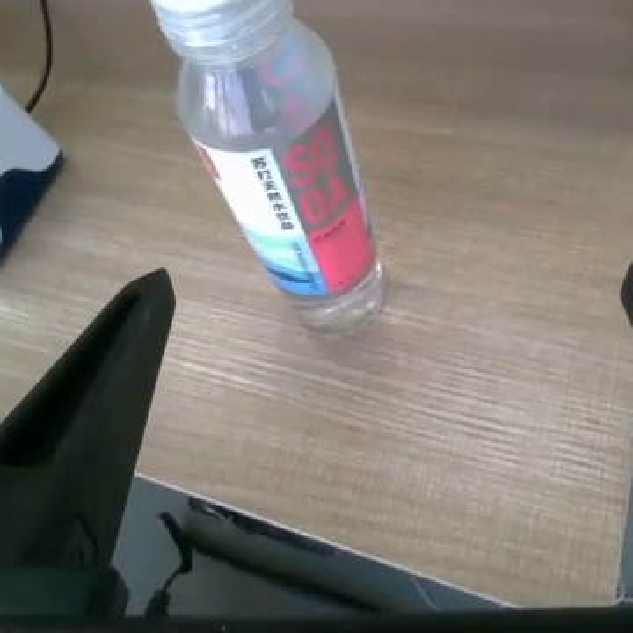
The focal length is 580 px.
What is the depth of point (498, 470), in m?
0.285
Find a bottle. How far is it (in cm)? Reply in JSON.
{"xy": [259, 111], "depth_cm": 18.6}
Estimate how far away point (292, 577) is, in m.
0.877
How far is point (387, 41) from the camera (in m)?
0.461
